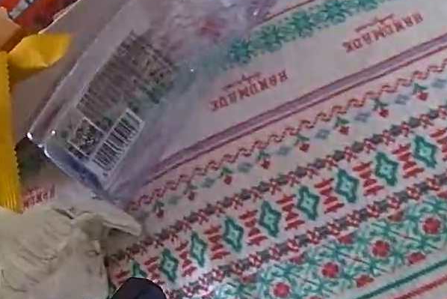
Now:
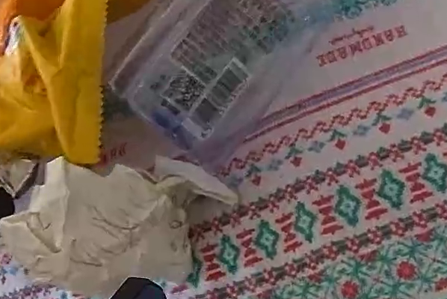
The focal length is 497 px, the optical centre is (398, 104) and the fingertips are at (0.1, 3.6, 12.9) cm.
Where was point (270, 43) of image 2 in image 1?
[159, 94]
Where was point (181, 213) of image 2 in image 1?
[96, 244]
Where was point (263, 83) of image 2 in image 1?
[157, 129]
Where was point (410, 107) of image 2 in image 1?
[288, 144]
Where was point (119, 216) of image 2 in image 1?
[39, 249]
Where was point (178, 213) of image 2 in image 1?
[93, 244]
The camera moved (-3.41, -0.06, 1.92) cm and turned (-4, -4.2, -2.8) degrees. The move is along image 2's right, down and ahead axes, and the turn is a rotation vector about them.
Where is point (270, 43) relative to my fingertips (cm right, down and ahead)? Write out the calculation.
Match in image 1: (159, 94)
Lens distortion: too large to triangulate
Depth by eye ≈ 18.3 cm
Right of the camera = (x - centre x) * depth / focal length = (270 - 398) * 18.3 / 497 = -4.7 cm
Down from the camera = (y - centre y) * depth / focal length = (43 - 104) * 18.3 / 497 = -2.2 cm
Offset = (right, down, depth) - fingertips = (-4.7, -2.2, 18.3) - (0.1, 3.6, 12.9) = (-4.8, -5.8, 5.4) cm
Would the fingertips close on that exact spot? no
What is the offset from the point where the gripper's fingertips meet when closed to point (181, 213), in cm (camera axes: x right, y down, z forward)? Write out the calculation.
Match in image 1: (96, 244)
Lens distortion: too large to triangulate
Depth by eye ≈ 16.6 cm
Right of the camera ≈ -7.9 cm
Down from the camera ≈ 4.0 cm
Offset = (right, down, depth) - fingertips = (-7.9, 4.0, 16.6) - (0.1, 3.6, 12.9) = (-8.0, 0.4, 3.7) cm
Would the fingertips close on that exact spot? no
